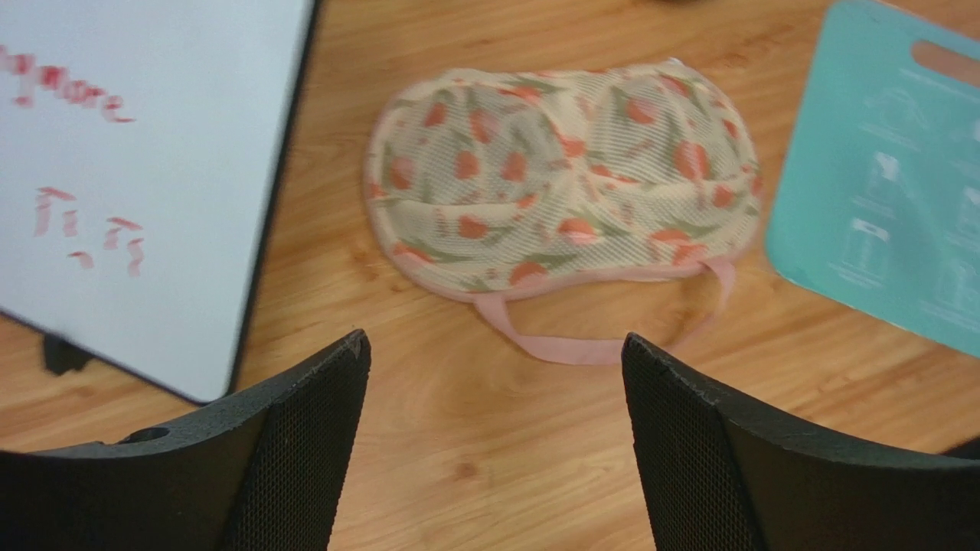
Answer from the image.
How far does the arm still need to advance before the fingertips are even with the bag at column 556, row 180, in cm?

20.4 cm

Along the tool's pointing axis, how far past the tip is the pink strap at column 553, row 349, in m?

0.118 m

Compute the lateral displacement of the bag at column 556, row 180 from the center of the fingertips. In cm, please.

right 4.2 cm

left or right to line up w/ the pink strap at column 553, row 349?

right

